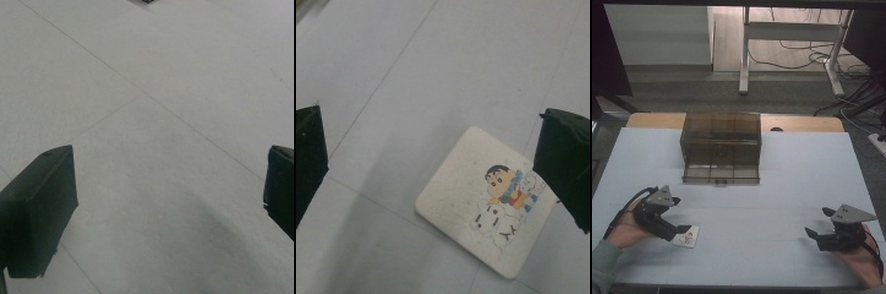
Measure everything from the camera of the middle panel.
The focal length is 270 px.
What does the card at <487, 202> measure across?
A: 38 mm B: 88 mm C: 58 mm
C: 58 mm

